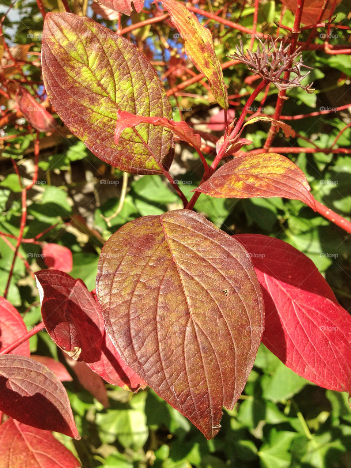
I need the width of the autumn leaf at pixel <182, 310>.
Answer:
about 0.057 meters
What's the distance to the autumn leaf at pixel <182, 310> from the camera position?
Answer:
about 0.153 meters
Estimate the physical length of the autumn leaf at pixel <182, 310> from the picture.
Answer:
about 0.082 meters
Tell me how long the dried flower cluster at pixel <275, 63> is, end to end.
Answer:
about 0.034 meters
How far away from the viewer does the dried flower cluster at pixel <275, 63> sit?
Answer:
about 0.171 meters
